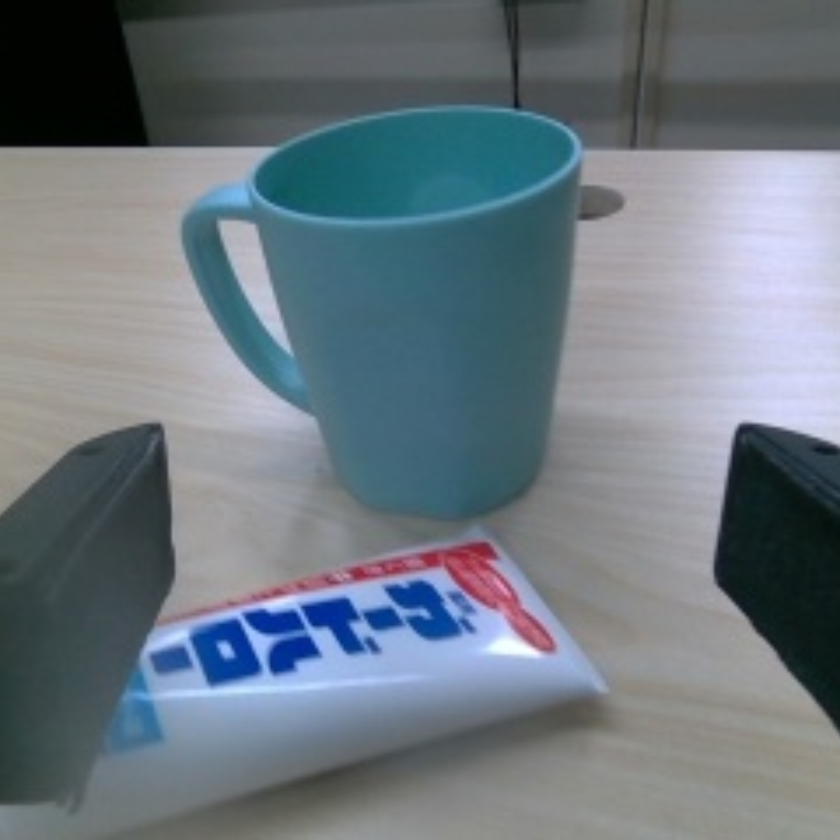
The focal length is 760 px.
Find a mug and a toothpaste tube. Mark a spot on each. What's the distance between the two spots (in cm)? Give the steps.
Mug: pixel (435, 362), depth ≈ 19.0 cm
Toothpaste tube: pixel (407, 649), depth ≈ 17.1 cm
Difference in the image plane ≈ 6.6 cm
Depth difference = 19.0 − 17.1 = 1.9 cm
Total distance = √(difference in the image plane² + depth difference²) = √(6.6² + 1.9²) = 6.9 cm
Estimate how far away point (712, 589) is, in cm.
20.0
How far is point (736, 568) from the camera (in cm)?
9.6
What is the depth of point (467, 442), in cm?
21.0
